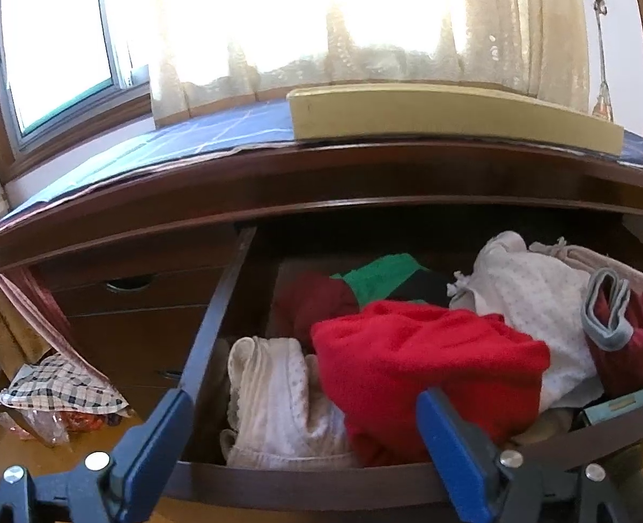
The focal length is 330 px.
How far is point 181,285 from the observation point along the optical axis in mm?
326

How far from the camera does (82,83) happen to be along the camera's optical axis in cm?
73.4

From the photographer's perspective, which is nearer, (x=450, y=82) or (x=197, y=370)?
(x=197, y=370)

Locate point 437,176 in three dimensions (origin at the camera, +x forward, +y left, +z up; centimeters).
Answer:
(22.4, -8.4, 6.3)

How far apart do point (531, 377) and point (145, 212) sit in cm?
28.3

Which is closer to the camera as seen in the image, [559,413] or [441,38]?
[559,413]

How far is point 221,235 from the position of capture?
28.7 cm

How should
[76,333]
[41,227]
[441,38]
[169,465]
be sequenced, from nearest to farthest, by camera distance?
[169,465] < [41,227] < [76,333] < [441,38]

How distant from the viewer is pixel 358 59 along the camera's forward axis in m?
0.648

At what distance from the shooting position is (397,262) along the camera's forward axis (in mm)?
262

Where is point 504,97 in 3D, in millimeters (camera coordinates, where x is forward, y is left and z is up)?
(186, -130, 120)

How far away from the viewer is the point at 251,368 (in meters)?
0.169

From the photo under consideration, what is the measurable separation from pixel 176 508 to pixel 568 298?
231 millimetres

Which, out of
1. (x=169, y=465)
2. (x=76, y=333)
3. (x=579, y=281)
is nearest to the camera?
(x=169, y=465)

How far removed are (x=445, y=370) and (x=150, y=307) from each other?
1.126ft

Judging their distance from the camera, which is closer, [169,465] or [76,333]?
[169,465]

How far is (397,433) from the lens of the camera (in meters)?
0.115

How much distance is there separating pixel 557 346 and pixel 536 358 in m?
0.056

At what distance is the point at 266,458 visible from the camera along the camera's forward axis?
12.7 cm

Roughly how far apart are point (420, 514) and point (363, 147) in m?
0.206

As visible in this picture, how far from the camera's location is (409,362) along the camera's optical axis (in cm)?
11.4

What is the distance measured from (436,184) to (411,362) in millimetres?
158

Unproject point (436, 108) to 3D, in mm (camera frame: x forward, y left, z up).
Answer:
(192, -76, 103)
